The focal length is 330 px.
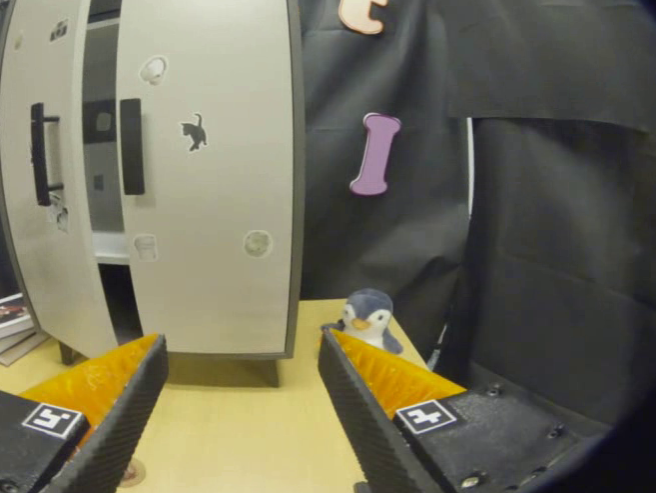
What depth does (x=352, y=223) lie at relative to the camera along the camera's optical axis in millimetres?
1044

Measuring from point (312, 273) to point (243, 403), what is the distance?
0.589 m

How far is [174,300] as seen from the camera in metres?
0.429

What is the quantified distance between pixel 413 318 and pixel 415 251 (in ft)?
1.014

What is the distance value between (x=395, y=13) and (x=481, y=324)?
1.193m

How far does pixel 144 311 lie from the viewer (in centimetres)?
42.0

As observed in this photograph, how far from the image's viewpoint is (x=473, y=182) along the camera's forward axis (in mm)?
1009

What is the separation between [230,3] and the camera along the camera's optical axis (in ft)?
0.992

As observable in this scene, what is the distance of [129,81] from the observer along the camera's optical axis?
29.6cm

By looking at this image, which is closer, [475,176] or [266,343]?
[266,343]

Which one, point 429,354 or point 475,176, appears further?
point 429,354

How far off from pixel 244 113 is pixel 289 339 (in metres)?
0.412

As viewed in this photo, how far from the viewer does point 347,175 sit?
38.63 inches

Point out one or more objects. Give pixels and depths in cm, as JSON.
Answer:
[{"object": "cabinet", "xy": [154, 136], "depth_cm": 33.7}, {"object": "tan table", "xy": [234, 446], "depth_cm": 44.3}, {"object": "toy penguin", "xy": [368, 318], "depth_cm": 59.6}]

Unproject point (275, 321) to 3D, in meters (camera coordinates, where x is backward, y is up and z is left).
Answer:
(-0.506, -0.140, 0.081)

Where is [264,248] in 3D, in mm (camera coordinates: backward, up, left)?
(-451, -4, 91)

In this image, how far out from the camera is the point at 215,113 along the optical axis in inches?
14.04
